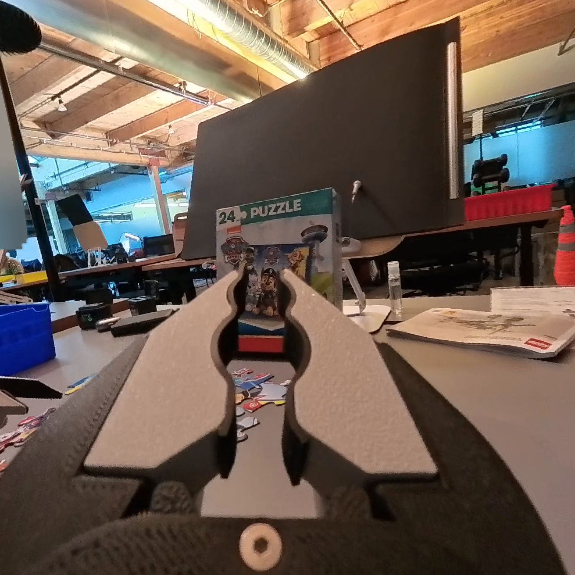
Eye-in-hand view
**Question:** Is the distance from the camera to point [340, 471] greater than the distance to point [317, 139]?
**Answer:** nope

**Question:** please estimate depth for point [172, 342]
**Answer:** Somewhere near 9.1 cm.

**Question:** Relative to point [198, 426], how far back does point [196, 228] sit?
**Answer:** 58.1 cm, approximately.

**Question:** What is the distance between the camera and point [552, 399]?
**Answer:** That's 30.8 cm.

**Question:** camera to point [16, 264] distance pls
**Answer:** About 444.6 cm from the camera.

